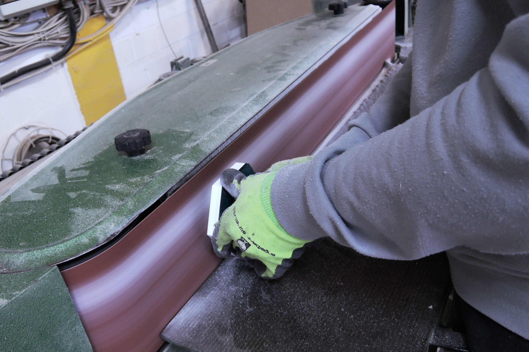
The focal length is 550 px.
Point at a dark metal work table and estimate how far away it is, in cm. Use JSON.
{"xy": [319, 334], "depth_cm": 67.8}
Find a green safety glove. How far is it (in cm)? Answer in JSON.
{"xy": [256, 224], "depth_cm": 70.4}
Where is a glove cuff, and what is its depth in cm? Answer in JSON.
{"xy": [268, 200], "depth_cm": 69.9}
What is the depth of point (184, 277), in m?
0.749
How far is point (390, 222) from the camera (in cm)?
56.8
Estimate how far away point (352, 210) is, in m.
0.597
